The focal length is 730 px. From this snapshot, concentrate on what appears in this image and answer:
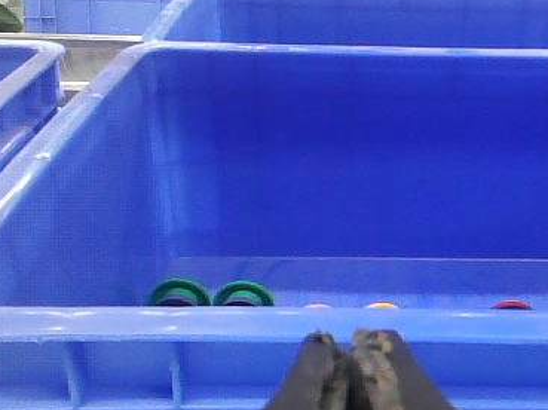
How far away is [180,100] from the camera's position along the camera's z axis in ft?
1.633

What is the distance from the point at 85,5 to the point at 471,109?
1155 mm

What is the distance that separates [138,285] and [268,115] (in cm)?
14.3

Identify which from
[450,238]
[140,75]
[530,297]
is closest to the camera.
[140,75]

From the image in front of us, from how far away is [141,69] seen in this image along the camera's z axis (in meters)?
0.467

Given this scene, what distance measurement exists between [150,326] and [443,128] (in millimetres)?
339

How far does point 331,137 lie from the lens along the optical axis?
1.653ft

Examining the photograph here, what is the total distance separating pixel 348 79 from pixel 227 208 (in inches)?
5.07

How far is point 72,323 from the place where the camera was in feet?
0.685

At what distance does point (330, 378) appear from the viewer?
10.3cm

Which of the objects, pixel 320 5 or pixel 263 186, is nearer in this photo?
pixel 263 186

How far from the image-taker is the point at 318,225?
1.754ft

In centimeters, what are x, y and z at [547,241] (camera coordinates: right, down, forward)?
(20.5, 2.7, 53.1)

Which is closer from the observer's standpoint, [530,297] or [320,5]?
[530,297]

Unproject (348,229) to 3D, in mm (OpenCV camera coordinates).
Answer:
(55, 18, 535)

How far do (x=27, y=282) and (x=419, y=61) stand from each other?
0.972ft

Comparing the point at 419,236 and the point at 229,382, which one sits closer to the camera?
the point at 229,382

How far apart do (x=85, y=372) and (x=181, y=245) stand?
32.9cm

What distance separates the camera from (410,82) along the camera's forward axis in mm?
484

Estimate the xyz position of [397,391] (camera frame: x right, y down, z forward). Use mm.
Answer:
(16, 24, 94)

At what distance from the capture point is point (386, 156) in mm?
508

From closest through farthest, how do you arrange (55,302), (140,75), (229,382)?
(229,382)
(55,302)
(140,75)

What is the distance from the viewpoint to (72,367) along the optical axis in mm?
213
